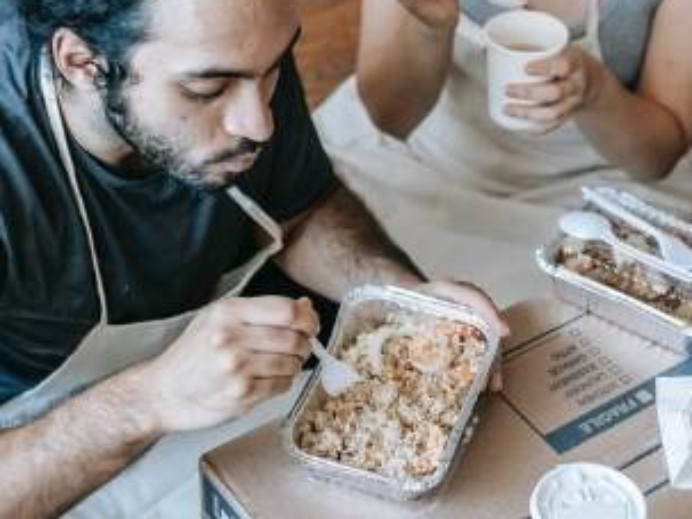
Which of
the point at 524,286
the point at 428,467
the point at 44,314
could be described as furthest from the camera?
the point at 524,286

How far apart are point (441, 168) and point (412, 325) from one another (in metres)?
0.64

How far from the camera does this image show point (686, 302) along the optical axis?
131 cm

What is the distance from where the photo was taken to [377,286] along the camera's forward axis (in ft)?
4.29

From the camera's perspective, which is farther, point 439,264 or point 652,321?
point 439,264

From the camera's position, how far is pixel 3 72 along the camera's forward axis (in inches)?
52.2

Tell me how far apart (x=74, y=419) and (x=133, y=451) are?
0.18 ft

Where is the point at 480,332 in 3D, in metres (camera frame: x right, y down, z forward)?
(0.11, 0.06, 1.29)

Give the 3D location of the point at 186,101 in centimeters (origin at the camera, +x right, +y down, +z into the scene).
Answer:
(-13, -13, 125)

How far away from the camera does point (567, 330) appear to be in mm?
1327

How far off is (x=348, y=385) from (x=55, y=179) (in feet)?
1.05

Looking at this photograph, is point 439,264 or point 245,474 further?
point 439,264

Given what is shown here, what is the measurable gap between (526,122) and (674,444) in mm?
477

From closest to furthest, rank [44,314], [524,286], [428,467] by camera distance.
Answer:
[428,467] → [44,314] → [524,286]

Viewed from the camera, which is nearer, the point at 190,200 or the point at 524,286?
the point at 190,200

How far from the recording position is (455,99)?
1.91 m

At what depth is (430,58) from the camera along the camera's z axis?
175 centimetres

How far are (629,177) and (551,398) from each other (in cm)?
64

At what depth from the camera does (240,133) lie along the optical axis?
1273 mm

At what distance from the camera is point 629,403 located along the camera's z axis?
1.26 meters

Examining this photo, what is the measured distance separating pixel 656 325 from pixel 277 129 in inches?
17.7

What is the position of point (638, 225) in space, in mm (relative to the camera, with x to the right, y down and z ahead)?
(261, -31, 1375)

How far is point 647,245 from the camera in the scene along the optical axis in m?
1.37
